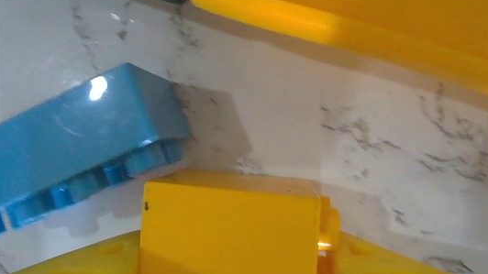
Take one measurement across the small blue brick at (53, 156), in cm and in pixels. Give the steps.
Actual size ~ 2.5 cm
Edge pixels: (33, 108), (73, 203)
Size in pixels = sqrt((73 - 33)**2 + (203 - 108)**2) = 103 px
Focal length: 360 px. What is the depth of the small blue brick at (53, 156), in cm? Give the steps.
Distance from the camera = focal length * actual size / size in pixels = 360 * 2.5 / 103 = 8.7 cm
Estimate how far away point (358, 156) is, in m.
0.10
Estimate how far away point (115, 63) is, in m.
0.12
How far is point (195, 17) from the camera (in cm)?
11.3
